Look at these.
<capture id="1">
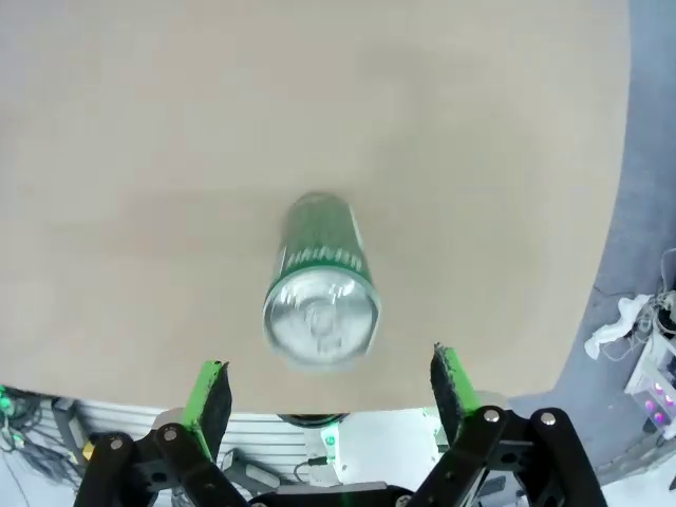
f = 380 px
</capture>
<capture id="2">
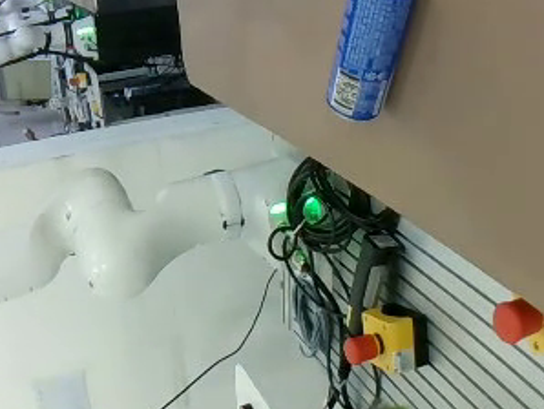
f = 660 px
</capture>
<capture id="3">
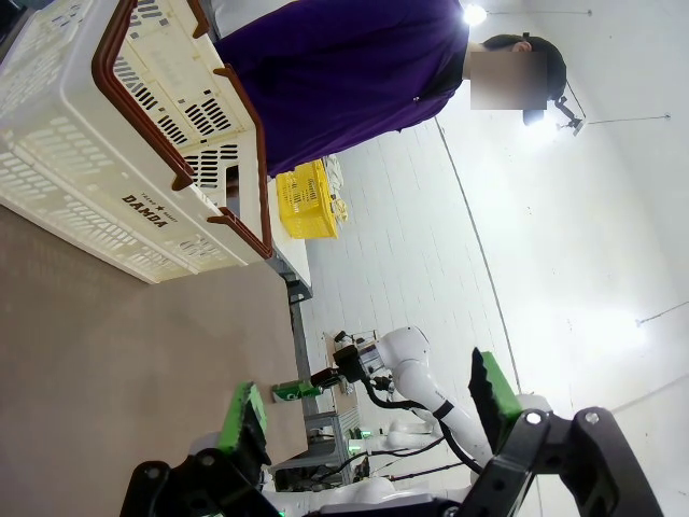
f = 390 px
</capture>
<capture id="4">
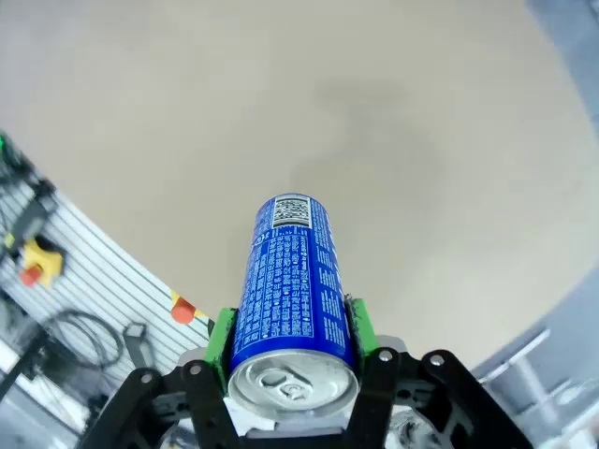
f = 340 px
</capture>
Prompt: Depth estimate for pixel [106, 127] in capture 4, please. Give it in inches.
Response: 13.4

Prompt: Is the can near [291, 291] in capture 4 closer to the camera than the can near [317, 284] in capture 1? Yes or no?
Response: Yes

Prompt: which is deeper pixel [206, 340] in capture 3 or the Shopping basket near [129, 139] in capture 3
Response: pixel [206, 340] in capture 3

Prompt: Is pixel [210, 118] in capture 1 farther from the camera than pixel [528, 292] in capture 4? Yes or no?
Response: No

